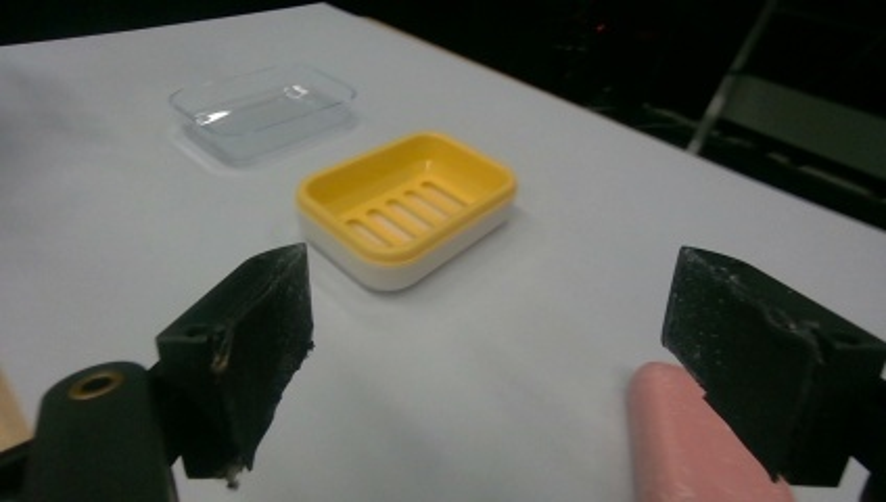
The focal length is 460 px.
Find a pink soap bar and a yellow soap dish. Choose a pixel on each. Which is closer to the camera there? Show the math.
Pink soap bar: at (696, 465), depth ~ 17.6 cm
Yellow soap dish: at (402, 206), depth ~ 30.9 cm
Comparison: 17.6 < 30.9
Closer to the camera: pink soap bar
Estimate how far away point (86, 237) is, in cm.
27.4
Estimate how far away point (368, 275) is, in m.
0.25
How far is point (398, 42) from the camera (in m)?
0.59
